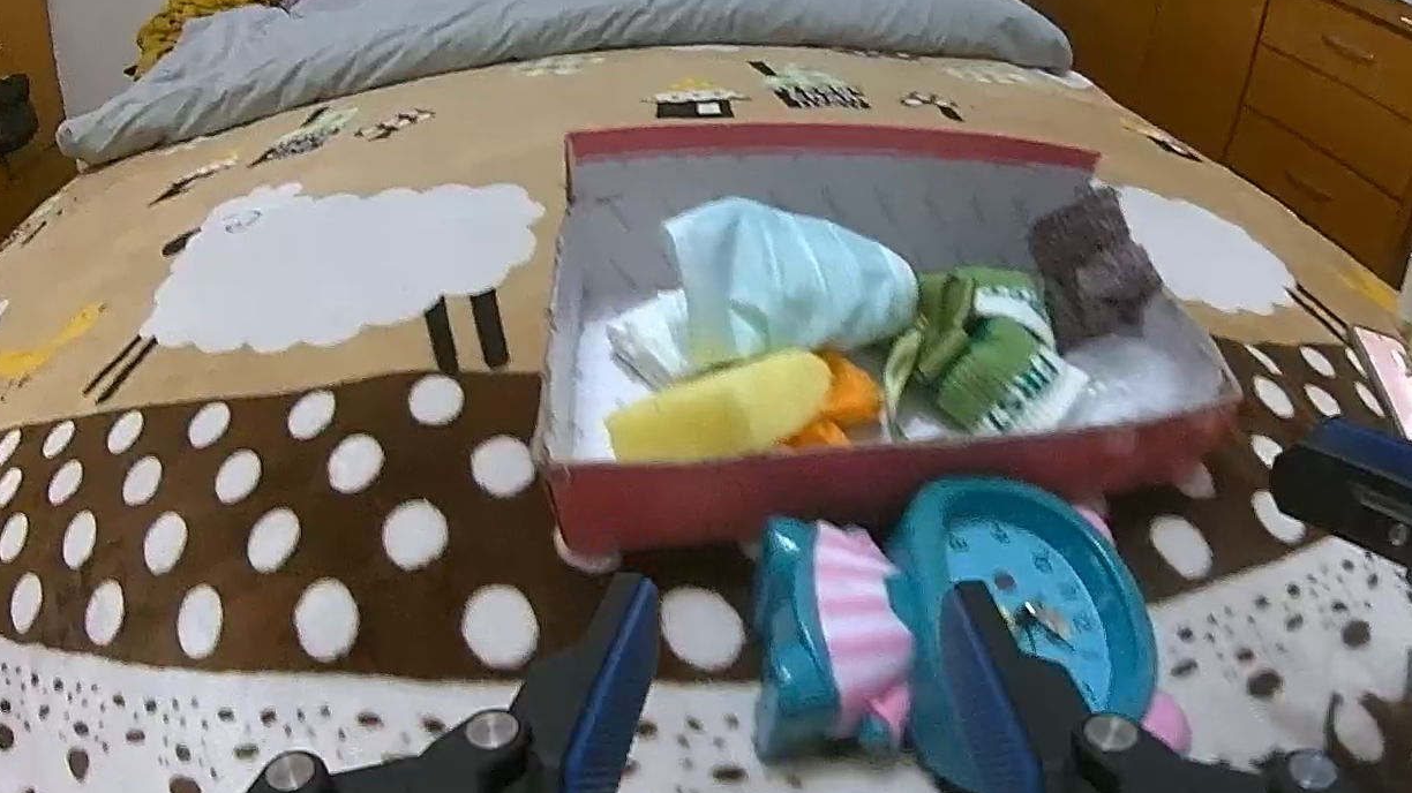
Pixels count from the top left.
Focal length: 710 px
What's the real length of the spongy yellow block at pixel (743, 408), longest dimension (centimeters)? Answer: 7.9 cm
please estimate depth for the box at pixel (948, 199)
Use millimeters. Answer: 353 mm
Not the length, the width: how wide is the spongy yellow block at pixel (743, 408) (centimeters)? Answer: 2.6 cm
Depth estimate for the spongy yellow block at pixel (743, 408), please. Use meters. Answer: 0.213 m
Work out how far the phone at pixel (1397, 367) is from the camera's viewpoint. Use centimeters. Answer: 39.9 cm
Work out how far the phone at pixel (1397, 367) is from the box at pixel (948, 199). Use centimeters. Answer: 39.7 cm
